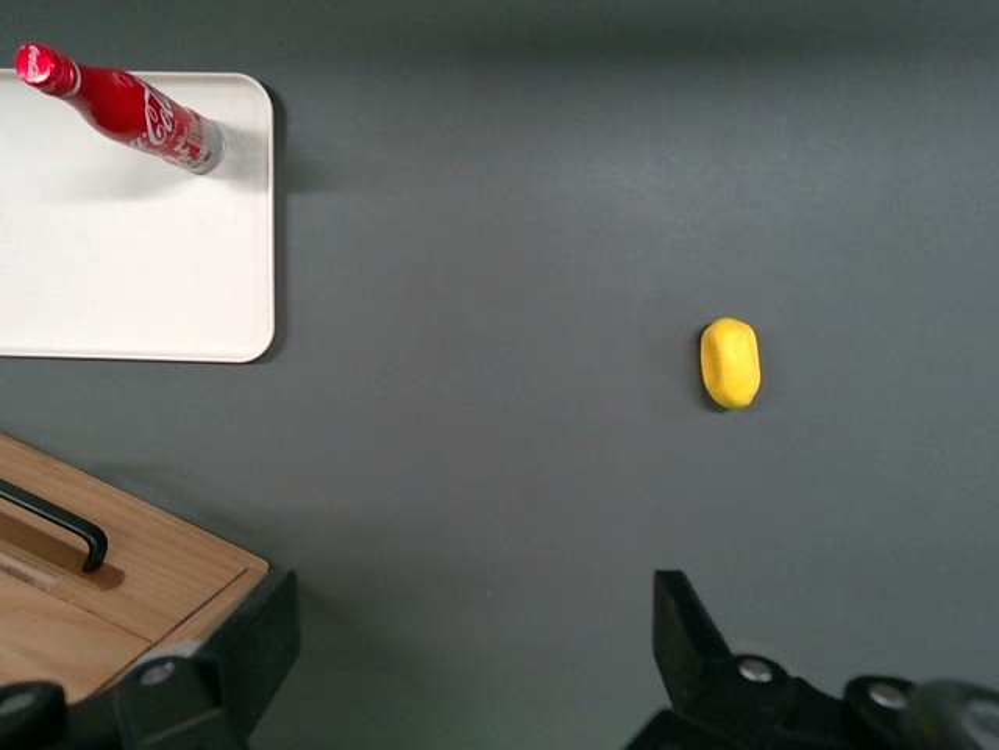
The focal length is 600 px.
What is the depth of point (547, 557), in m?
0.587
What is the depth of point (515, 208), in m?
0.559
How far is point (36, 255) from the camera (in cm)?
56.8
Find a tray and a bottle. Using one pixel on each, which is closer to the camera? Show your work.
Tray: at (136, 258), depth ≈ 56.7 cm
Bottle: at (127, 110), depth ≈ 44.0 cm
Comparison: 44.0 < 56.7
Closer to the camera: bottle
